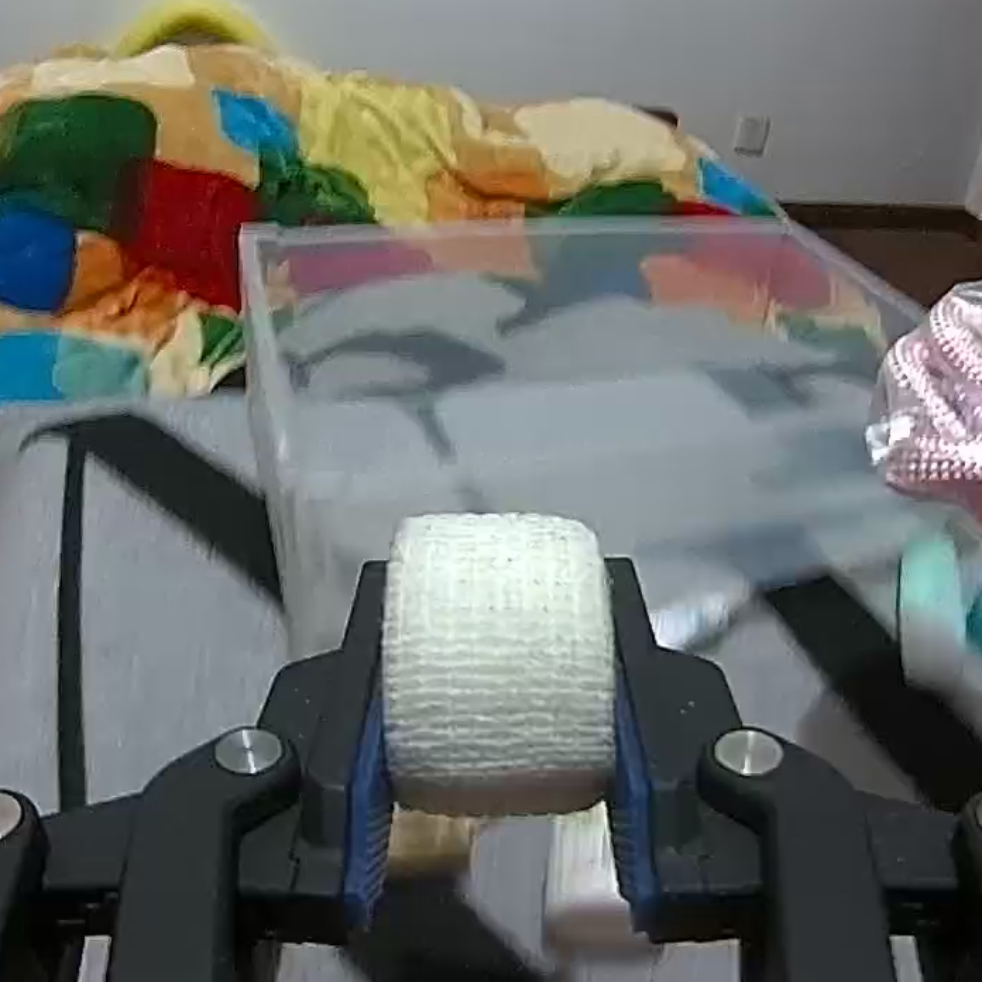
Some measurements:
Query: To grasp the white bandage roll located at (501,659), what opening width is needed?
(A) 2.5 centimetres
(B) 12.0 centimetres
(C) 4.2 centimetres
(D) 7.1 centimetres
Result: (A)
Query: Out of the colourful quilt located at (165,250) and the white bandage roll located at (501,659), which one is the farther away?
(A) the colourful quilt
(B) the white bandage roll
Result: (A)
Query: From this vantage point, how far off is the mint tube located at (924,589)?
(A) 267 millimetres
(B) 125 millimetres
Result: (A)
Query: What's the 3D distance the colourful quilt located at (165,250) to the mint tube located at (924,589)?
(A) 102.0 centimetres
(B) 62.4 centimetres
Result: (B)
